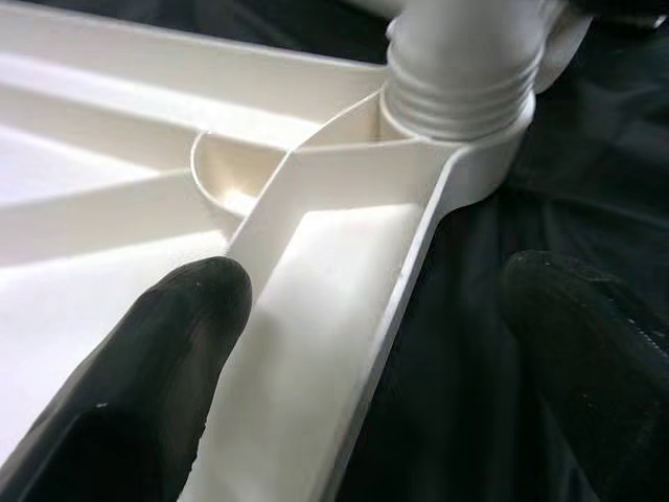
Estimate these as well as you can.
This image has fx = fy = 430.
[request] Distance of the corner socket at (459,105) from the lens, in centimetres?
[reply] ~14.2 centimetres
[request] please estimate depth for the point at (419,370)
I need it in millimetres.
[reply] ~142 millimetres
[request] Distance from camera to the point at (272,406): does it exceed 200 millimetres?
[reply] no
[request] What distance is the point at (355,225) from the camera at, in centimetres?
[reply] ~17.2 centimetres
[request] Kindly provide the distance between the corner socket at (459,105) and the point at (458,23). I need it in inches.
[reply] ~1.0 inches
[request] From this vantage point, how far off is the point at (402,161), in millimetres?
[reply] ~160 millimetres
